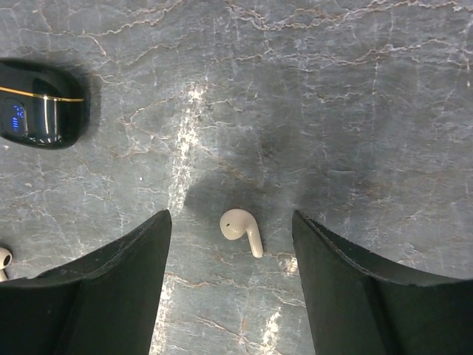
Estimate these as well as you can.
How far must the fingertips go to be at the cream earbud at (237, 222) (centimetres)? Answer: 0.4 centimetres.
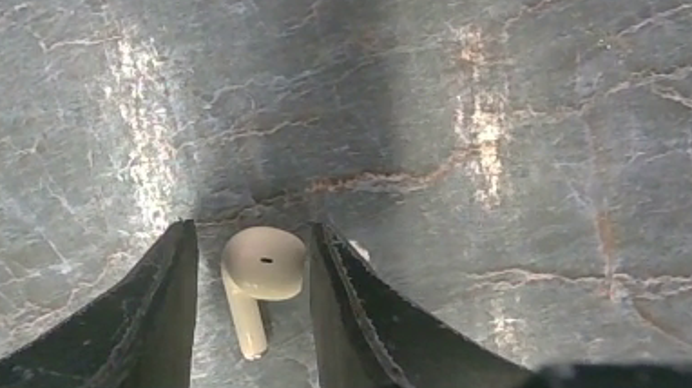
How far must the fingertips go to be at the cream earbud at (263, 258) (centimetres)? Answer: 0.4 centimetres.
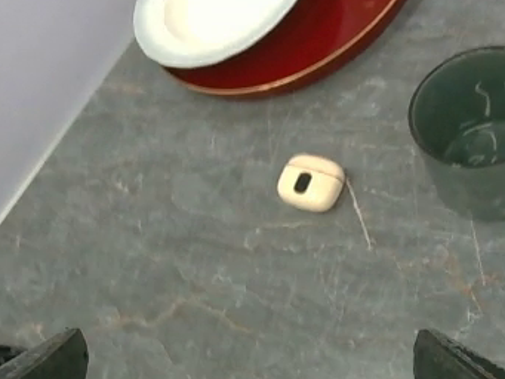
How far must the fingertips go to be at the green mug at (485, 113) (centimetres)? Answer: 32.9 centimetres.
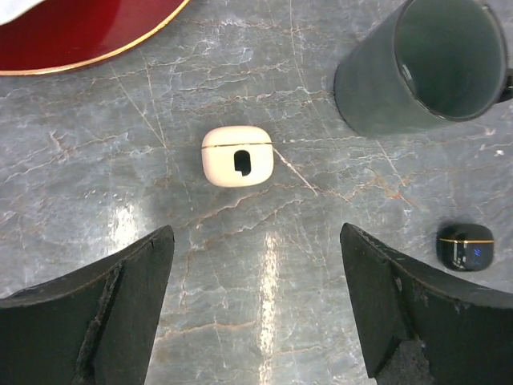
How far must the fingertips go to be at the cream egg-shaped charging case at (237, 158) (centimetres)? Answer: 9.0 centimetres.
